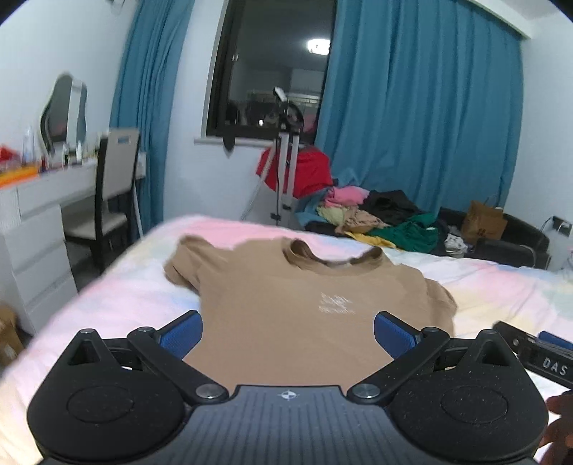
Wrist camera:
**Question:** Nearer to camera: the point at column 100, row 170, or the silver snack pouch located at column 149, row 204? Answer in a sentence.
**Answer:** I don't see a silver snack pouch.

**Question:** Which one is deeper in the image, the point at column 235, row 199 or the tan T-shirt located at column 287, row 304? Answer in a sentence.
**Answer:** Of the tan T-shirt located at column 287, row 304 and the point at column 235, row 199, the more distant from the viewpoint is the point at column 235, row 199.

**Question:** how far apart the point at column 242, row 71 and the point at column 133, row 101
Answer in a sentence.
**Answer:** Measured point to point, the point at column 242, row 71 and the point at column 133, row 101 are 0.84 m apart.

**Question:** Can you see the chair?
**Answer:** yes

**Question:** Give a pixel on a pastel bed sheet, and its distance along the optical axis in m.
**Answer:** column 125, row 293, 0.41 m

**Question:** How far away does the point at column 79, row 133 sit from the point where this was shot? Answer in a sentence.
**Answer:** The point at column 79, row 133 is at a depth of 1.24 m.

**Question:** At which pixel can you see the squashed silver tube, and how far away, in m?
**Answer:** This photo doesn't show any squashed silver tube.

